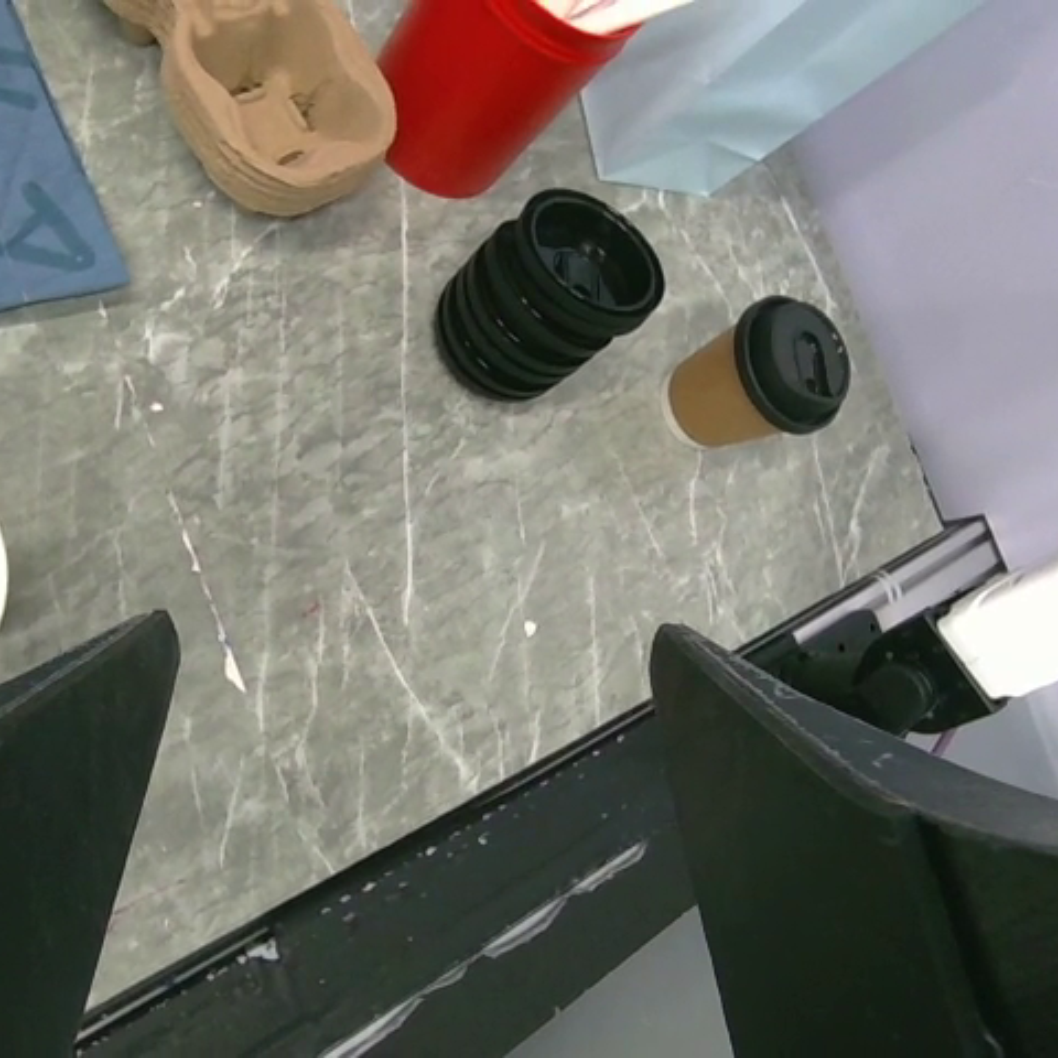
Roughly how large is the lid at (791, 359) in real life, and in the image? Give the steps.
Actual size ≈ 8.2 cm
Edge pixels: (763, 303), (823, 423)
Size in pixels = √((823 - 763)² + (423 - 303)²) = 134 px
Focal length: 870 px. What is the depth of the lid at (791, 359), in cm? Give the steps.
Distance = focal length · actual size / size in pixels = 870 · 8.2 / 134 = 53.2 cm
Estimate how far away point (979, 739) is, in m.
0.698
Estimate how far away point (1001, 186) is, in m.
0.653
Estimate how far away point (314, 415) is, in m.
0.480
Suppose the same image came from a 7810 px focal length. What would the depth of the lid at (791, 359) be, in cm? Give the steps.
Distance = focal length · actual size / size in pixels = 7810 · 8.2 / 134 = 477.9 cm
